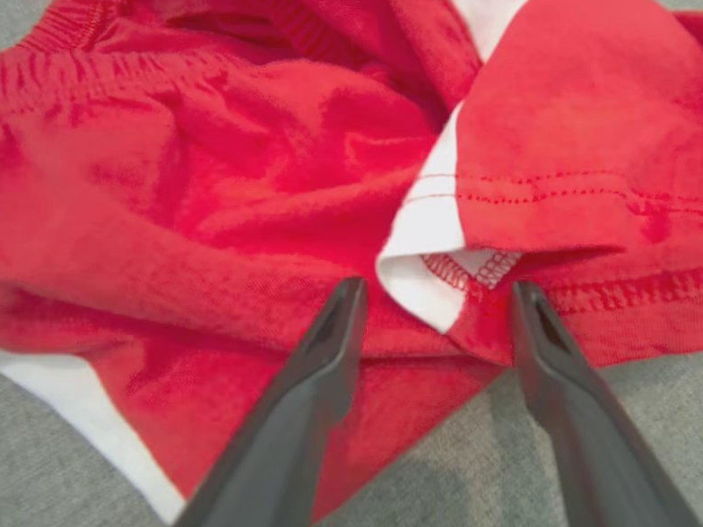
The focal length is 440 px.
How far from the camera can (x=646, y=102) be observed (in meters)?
0.103

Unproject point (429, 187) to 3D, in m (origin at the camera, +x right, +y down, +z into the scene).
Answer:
(0.016, -0.015, 0.088)

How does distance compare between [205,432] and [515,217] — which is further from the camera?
[205,432]

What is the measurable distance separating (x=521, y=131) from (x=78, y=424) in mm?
123

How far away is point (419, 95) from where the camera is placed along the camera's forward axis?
0.117 meters

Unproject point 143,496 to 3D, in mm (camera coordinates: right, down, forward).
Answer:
(-48, 54, 108)

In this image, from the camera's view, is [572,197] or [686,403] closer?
[572,197]

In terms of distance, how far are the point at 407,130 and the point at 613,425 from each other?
0.087 metres

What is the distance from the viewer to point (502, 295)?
0.096 m

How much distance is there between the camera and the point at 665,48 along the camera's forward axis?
10.6 cm

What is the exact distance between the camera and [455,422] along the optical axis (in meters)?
0.111

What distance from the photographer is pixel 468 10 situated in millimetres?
103

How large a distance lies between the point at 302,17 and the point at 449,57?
0.168ft

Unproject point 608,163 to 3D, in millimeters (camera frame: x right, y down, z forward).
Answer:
(57, -23, 91)

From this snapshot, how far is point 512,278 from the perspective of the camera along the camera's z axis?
9.5 cm

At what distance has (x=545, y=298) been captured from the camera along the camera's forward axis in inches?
3.44

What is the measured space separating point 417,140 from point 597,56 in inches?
1.96

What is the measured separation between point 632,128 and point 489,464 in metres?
0.092

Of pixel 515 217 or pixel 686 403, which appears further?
pixel 686 403

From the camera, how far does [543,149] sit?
92 millimetres

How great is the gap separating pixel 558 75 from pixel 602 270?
0.157 ft
